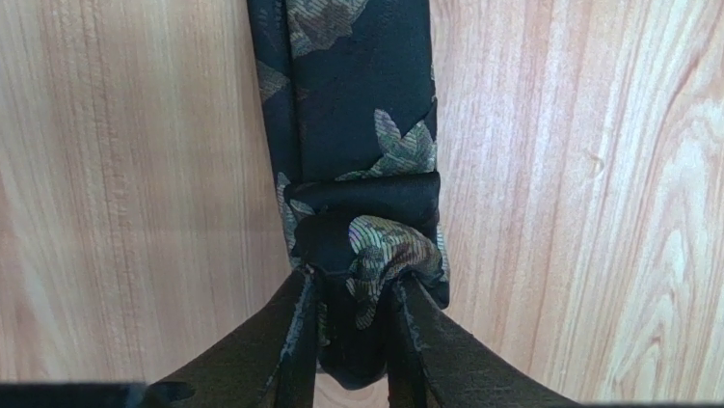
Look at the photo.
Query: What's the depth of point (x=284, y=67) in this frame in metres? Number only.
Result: 0.141
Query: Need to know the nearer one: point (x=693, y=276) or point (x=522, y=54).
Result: point (x=522, y=54)
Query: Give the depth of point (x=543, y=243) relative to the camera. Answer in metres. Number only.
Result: 0.170
